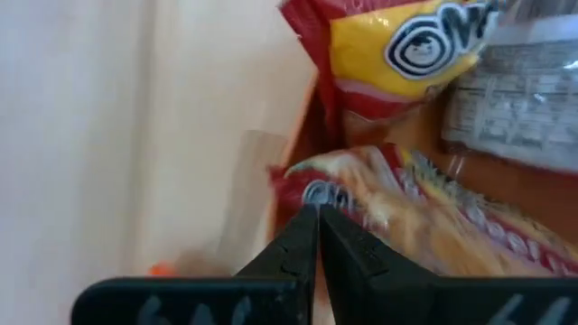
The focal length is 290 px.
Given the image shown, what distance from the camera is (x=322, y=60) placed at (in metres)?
0.096

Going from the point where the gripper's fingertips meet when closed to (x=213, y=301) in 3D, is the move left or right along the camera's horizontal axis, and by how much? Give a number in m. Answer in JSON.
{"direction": "left", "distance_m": 0.020}

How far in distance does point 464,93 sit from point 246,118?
0.117m

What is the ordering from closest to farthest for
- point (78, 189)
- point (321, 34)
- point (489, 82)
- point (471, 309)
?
point (471, 309)
point (321, 34)
point (489, 82)
point (78, 189)

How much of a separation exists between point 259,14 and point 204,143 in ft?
0.256

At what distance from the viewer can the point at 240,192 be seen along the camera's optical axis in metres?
0.178

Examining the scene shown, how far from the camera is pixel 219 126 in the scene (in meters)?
0.168

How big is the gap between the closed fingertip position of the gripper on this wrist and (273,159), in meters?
0.075

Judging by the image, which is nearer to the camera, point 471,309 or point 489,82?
point 471,309

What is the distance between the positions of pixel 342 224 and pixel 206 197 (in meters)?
0.111

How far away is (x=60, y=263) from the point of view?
167mm

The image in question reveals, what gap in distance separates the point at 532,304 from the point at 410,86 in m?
0.078

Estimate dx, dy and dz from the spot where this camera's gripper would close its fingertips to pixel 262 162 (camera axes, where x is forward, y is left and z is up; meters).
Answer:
(0.067, 0.028, 0.020)

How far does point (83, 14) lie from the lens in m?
0.146

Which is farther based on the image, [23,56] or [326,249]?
[23,56]

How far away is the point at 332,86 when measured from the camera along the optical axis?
10.7 cm

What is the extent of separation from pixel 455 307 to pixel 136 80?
0.170m

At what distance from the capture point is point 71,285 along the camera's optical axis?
0.171 metres

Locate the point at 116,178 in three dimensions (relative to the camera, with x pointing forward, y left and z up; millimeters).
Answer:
(164, 99, -7)

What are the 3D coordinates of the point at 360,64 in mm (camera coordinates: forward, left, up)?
(94, -22, 32)

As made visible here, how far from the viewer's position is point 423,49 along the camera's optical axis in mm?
90

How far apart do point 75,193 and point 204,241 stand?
0.249 feet

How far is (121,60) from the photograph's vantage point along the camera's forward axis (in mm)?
153

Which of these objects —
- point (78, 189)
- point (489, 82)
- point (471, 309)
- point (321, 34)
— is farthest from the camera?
point (78, 189)

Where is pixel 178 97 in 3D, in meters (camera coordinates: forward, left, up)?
(0.161, 0.063, 0.037)

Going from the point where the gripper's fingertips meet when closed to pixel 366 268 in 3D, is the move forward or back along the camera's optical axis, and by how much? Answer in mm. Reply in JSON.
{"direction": "back", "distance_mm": 48}
